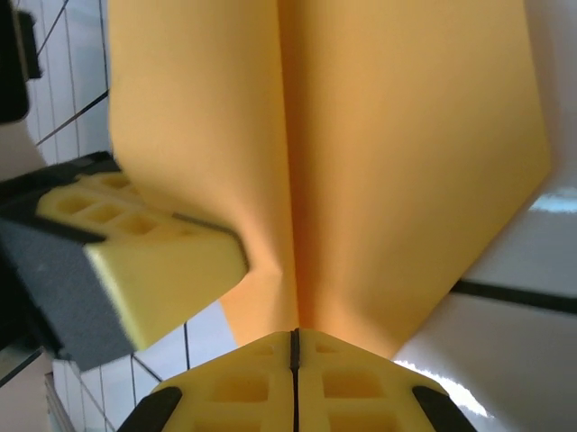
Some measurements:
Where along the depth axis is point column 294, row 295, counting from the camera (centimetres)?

Looks like 11.1 cm.

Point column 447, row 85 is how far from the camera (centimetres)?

The camera is 8.3 cm from point column 447, row 85.

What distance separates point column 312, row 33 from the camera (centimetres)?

Close to 10.2 cm.

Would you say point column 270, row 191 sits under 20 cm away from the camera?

yes

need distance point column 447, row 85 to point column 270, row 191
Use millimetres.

Straight line: 51 mm.

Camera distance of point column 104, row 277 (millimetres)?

It's roughly 92 mm from the lens.

